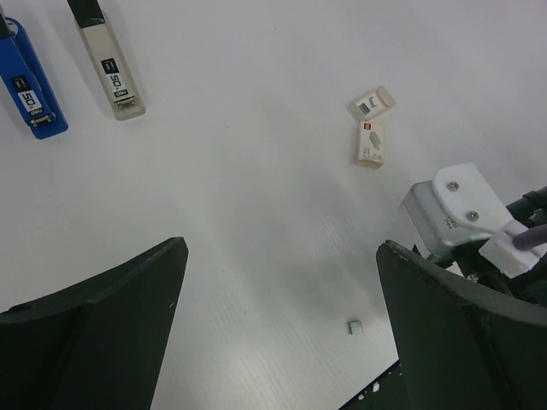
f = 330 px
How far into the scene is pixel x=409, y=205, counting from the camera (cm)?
Close to 19 centimetres.
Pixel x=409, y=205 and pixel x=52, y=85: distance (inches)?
I'd say 15 inches.
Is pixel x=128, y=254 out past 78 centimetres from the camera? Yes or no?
no
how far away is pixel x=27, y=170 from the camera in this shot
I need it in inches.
It's 13 inches away.
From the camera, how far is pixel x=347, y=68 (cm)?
The camera is 44 centimetres from pixel x=347, y=68.
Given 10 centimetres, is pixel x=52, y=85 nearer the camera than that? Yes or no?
no
